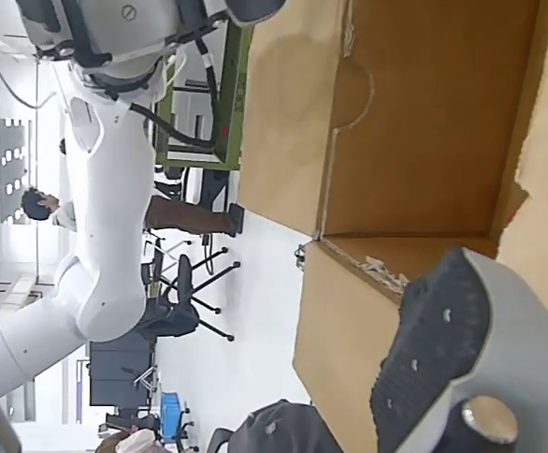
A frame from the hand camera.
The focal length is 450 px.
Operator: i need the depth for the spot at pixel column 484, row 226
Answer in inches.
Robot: 16.0 inches, roughly.
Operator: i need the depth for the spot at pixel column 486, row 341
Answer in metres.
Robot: 0.079 metres, roughly.
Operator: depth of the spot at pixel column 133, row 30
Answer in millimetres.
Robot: Somewhere near 255 millimetres.
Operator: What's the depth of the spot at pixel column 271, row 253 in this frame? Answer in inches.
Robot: I'd say 105.0 inches.
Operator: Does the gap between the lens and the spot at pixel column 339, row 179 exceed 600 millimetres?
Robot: Nope.
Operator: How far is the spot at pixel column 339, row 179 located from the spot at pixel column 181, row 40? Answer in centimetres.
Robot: It comes to 15.8 centimetres.
